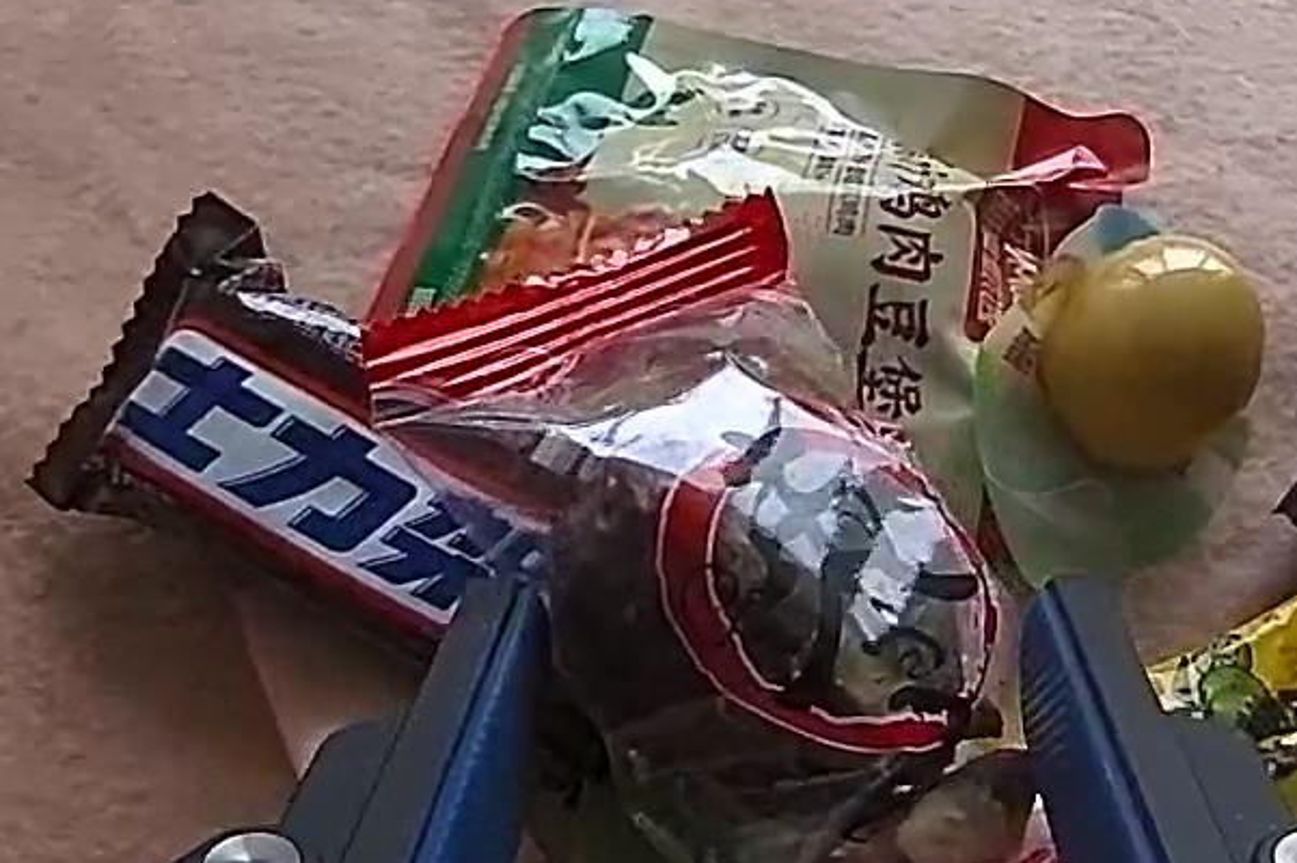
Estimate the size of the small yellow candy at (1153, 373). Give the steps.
True span ≈ 2.8 cm
Endpoints: (1137, 241), (1165, 468)
Apparent span = √((1165 - 1137)² + (468 - 241)²) = 229 px
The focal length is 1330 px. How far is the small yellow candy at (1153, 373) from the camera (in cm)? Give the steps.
Distance from the camera = focal length · true span / apparent span = 1330 · 2.8 / 229 = 16.3 cm
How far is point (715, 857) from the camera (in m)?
0.111
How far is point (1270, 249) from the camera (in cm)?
19.0
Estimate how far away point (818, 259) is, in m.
0.163
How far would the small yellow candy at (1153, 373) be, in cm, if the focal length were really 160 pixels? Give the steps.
Distance from the camera = focal length · true span / apparent span = 160 · 2.8 / 229 = 2.0 cm
